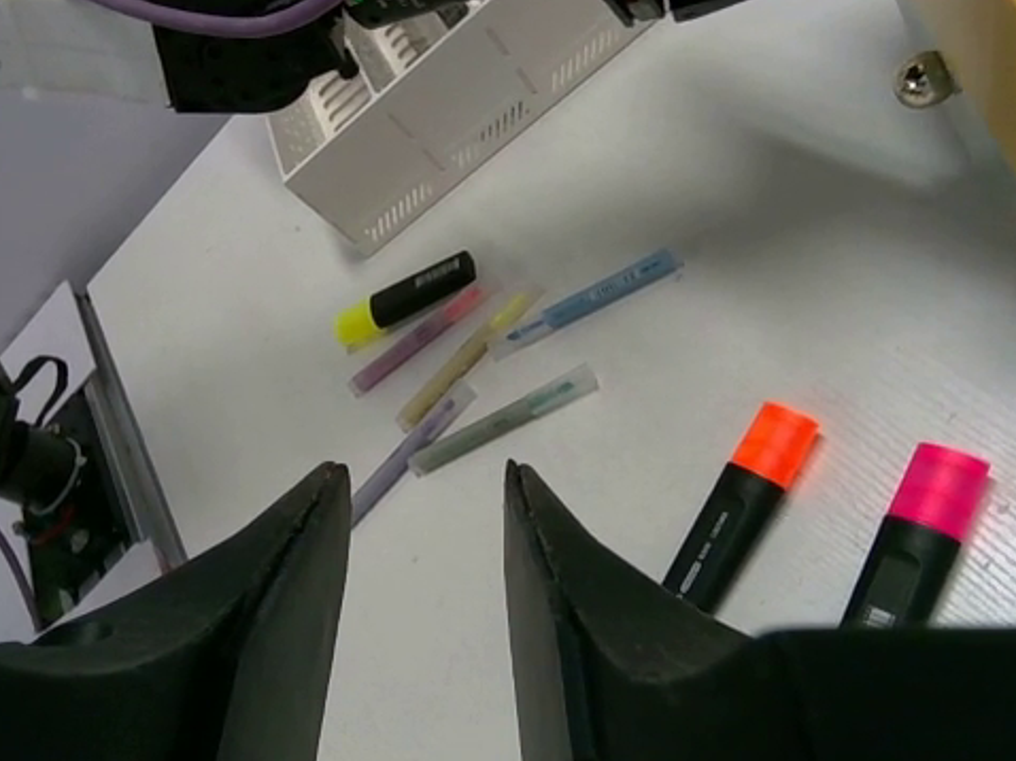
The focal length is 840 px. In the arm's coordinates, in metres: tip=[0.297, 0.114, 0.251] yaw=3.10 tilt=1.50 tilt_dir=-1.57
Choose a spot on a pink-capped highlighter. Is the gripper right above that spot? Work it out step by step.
Pink-capped highlighter: at (936, 504)
Going straight down, the gripper lands at: (783, 729)
Error right in the picture ≈ 0.074 m
Error up in the picture ≈ 0.067 m
Picture right, in the arm's axes = (cos(yaw), sin(yaw)) = (cos(3.10), sin(3.10)) = (-0.999, 0.042)
Picture up, in the arm's axes = (-sin(yaw), cos(yaw)) = (-0.042, -0.999)
Move = error right × picture right + error up × picture up = 0.074 × (-0.999, 0.042) + 0.067 × (-0.042, -0.999) = (-0.077, -0.064) m
Goal = tip + move = (0.297, 0.114) + (-0.077, -0.064) = (0.220, 0.050) m
Distance to move = √((-0.077)² + (-0.064)²) = 0.100 m
Lined up (within 0.02 m)? 0.100 ≥ 0.02, so no
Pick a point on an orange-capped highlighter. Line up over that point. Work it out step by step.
Orange-capped highlighter: at (770, 455)
Going straight down, the gripper lands at: (783, 729)
Error right in the picture ≈ 0.021 m
Error up in the picture ≈ 0.104 m
Picture right, in the arm's axes = (cos(yaw), sin(yaw)) = (cos(3.10), sin(3.10)) = (-0.999, 0.042)
Picture up, in the arm's axes = (-sin(yaw), cos(yaw)) = (-0.042, -0.999)
Move = error right × picture right + error up × picture up = 0.021 × (-0.999, 0.042) + 0.104 × (-0.042, -0.999) = (-0.025, -0.103) m
Goal = tip + move = (0.297, 0.114) + (-0.025, -0.103) = (0.272, 0.011) m
Distance to move = √((-0.025)² + (-0.103)²) = 0.106 m
Lined up to begin with (within 0.02 m)? 0.106 ≥ 0.02, so no
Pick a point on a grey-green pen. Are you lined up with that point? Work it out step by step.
Grey-green pen: at (568, 387)
Going straight down, the gripper lands at: (783, 729)
Error right in the picture ≈ -0.075 m
Error up in the picture ≈ 0.179 m
Picture right, in the arm's axes = (cos(yaw), sin(yaw)) = (cos(3.10), sin(3.10)) = (-0.999, 0.042)
Picture up, in the arm's axes = (-sin(yaw), cos(yaw)) = (-0.042, -0.999)
Move = error right × picture right + error up × picture up = -0.075 × (-0.999, 0.042) + 0.179 × (-0.042, -0.999) = (0.067, -0.182) m
Goal = tip + move = (0.297, 0.114) + (0.067, -0.182) = (0.364, -0.068) m
Distance to move = √(0.067² + (-0.182)²) = 0.194 m
Lined up (within 0.02 m)? 0.194 ≥ 0.02, so no
